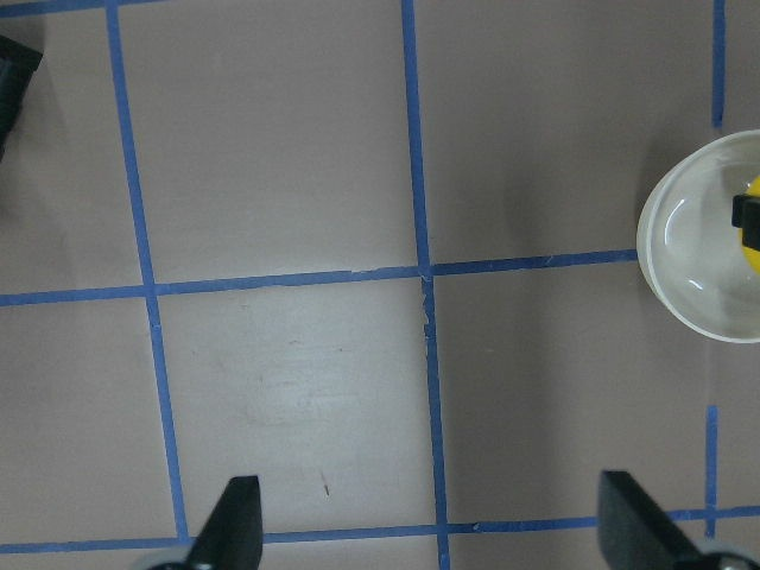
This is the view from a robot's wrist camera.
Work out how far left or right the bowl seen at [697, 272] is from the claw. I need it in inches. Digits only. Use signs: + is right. +9.8
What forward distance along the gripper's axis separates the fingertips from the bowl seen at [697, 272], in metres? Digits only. 0.307
